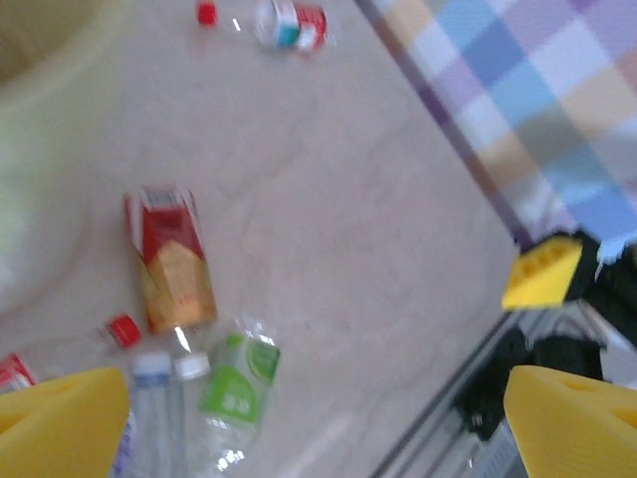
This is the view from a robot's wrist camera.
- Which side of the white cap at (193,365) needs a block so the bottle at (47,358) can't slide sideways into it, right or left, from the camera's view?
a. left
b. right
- a
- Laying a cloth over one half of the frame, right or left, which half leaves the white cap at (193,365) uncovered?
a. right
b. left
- a
